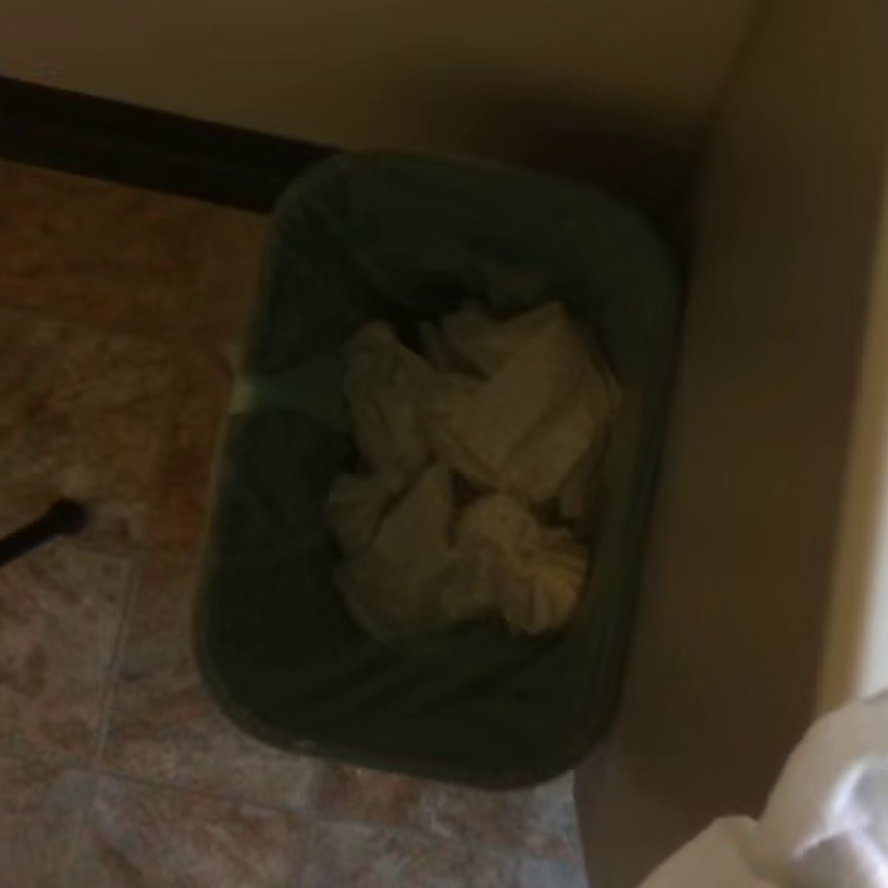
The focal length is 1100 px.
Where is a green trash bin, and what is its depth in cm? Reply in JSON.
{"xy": [394, 239], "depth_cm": 75.6}
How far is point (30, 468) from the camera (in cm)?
106.7
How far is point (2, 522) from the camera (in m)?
1.063
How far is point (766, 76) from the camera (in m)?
0.500
